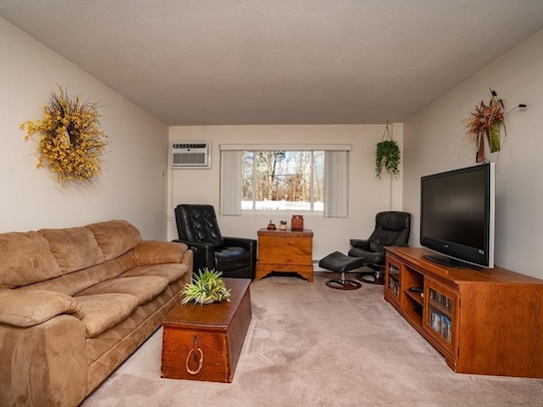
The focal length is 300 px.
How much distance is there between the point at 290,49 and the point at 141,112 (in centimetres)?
251

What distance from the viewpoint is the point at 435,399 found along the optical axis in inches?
67.6

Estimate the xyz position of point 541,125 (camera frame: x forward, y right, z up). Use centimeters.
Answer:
(217, 190, 55)

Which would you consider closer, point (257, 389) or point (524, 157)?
point (257, 389)

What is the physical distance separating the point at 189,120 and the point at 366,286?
353 centimetres

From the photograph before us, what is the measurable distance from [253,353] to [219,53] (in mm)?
2369

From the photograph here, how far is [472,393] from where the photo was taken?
1787 mm

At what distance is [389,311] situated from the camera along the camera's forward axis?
307 cm

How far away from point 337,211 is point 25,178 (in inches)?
154

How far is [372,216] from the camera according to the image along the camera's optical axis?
15.9 feet

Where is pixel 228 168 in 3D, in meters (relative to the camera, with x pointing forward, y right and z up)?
(4.95, -0.72, 0.59)

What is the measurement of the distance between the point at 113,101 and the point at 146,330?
8.34 feet

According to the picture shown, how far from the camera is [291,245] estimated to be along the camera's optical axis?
4.25m

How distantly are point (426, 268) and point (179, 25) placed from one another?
2611mm

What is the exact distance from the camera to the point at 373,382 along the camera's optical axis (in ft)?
6.10

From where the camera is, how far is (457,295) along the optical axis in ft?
6.52

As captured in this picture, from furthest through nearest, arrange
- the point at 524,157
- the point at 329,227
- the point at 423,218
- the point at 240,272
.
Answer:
1. the point at 329,227
2. the point at 240,272
3. the point at 423,218
4. the point at 524,157

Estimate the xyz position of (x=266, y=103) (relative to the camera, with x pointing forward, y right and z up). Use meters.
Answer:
(3.77, -0.07, 1.26)

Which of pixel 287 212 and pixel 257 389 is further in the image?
pixel 287 212

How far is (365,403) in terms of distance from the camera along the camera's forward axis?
5.45ft

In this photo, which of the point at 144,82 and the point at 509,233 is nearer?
the point at 509,233

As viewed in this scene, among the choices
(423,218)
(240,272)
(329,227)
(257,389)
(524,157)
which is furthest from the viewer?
(329,227)

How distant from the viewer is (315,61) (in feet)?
8.64
